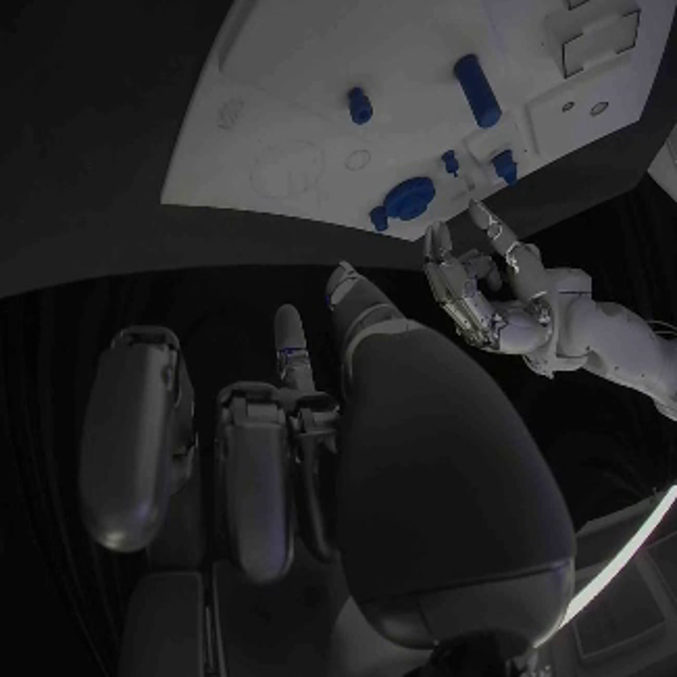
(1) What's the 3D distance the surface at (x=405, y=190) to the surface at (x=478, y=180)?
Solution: 4.7 in
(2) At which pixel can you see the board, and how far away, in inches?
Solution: (x=301, y=71), 4.9 in
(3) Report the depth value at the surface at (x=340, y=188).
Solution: 10.3 in
